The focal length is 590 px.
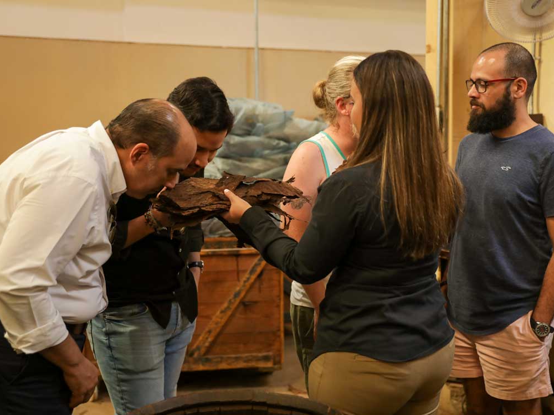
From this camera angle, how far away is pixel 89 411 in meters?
3.58

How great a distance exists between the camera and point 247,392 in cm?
146

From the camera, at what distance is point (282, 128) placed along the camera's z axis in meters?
4.40

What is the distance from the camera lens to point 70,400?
151 centimetres

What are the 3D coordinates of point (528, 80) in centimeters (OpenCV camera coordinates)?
(105, -53, 245)

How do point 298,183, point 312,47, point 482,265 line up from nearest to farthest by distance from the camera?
point 298,183
point 482,265
point 312,47

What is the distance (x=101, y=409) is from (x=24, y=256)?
2.66 m

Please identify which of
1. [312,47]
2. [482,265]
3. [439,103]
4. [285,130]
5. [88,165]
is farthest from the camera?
[312,47]

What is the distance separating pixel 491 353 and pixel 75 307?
1772 millimetres

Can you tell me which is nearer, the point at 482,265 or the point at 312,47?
the point at 482,265

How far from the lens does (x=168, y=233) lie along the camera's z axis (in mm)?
1779

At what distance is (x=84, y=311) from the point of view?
1.45 metres

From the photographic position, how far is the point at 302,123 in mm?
4543

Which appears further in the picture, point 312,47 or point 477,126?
point 312,47

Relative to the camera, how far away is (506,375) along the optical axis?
243cm

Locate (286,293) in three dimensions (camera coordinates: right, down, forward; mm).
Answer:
(76, 713, 4848)

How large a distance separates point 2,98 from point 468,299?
3951 mm

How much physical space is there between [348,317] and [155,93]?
394 cm

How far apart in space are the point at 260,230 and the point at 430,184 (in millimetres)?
450

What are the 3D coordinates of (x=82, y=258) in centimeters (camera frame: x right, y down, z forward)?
(-47, 12, 143)

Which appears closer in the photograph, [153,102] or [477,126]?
[153,102]

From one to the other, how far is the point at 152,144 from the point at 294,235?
579 mm

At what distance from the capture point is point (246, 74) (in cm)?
516
